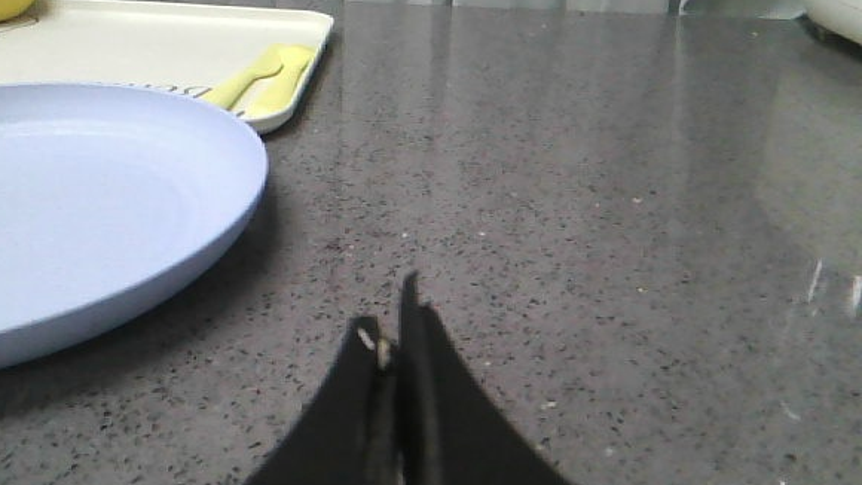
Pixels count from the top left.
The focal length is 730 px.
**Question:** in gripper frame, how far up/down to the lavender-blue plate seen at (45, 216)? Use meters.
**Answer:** 0.06 m down

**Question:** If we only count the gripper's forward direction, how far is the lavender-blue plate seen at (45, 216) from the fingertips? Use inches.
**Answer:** around 8 in

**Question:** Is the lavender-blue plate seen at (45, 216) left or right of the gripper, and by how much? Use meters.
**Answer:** 0.15 m to the left

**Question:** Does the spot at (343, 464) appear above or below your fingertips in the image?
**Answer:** below

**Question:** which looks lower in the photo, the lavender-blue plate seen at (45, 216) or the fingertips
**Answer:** the fingertips

